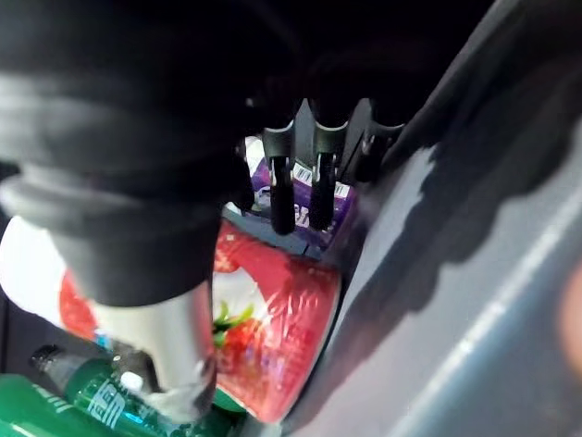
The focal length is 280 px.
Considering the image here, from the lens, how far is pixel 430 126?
117 millimetres

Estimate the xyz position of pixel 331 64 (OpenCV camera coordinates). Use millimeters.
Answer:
(10, -39, 72)

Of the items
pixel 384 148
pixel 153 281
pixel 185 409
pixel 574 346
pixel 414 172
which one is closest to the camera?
pixel 574 346

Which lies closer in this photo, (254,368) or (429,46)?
(429,46)

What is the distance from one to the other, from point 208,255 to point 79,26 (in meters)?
0.05

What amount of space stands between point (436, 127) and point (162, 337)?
0.12 metres

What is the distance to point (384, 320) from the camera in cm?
7.3

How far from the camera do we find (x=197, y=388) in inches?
3.16

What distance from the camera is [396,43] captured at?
6.9cm

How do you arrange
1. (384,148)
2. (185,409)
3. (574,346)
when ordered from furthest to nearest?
(384,148)
(185,409)
(574,346)

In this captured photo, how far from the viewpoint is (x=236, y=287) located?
112 mm

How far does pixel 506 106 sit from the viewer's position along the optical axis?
0.07m

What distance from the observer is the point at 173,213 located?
54 mm

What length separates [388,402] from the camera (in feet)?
0.18

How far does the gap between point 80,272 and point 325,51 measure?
74 millimetres

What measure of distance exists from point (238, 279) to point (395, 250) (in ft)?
0.20

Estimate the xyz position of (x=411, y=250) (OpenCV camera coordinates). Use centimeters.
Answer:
(3.3, 0.9, 7.7)

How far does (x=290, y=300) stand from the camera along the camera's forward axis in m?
0.11

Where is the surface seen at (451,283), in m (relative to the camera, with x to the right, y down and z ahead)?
(0.030, 0.012, 0.053)

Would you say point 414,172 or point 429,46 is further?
point 414,172

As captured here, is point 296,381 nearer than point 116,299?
No

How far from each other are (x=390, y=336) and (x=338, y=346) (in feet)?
0.12

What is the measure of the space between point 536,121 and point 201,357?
9.5 centimetres
